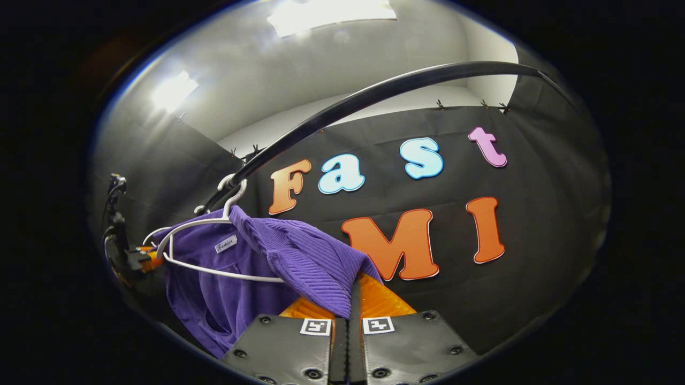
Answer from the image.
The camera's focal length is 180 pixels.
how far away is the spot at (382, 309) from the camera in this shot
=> 7.7 cm
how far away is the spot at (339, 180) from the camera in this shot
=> 83.8 cm
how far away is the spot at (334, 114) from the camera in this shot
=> 14.5 cm
